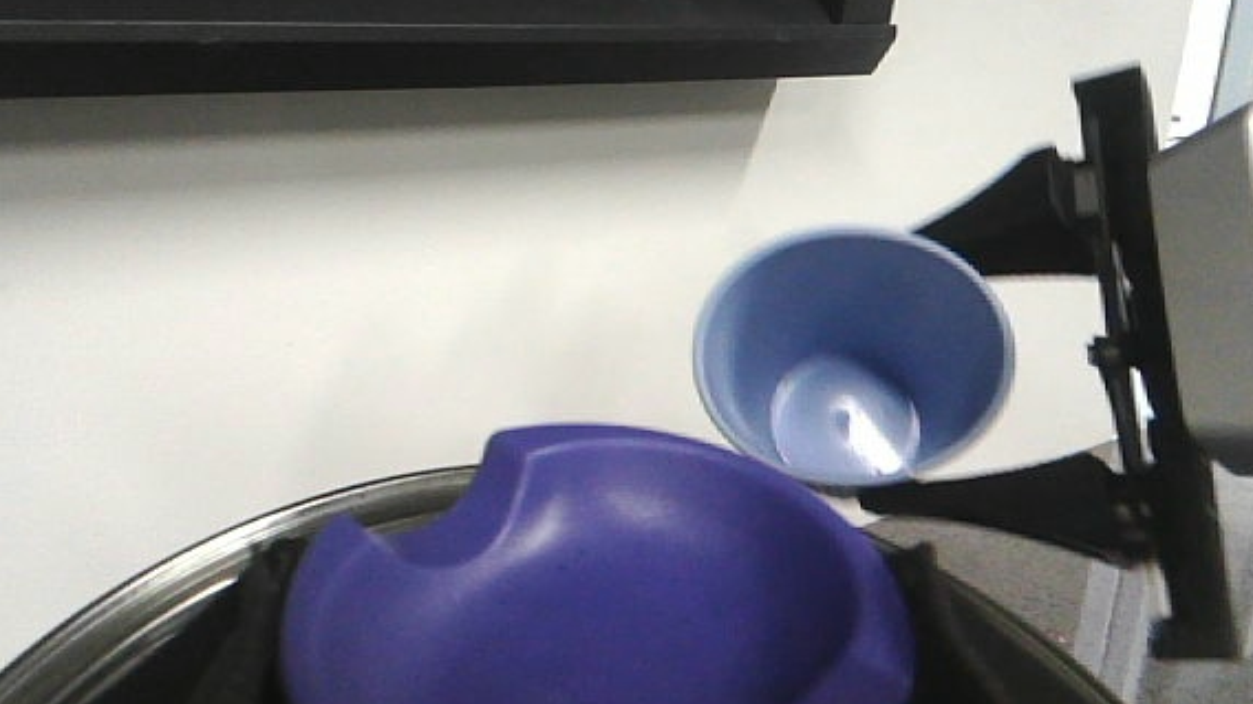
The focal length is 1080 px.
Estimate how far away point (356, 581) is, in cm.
9.8
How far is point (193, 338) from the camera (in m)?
0.431
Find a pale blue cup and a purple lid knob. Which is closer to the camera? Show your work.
Pale blue cup: pixel (854, 360), depth ~ 34.8 cm
Purple lid knob: pixel (587, 654), depth ~ 10.1 cm
Compare the depths: 10.1 < 34.8
Closer: purple lid knob
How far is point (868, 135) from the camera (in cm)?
61.0
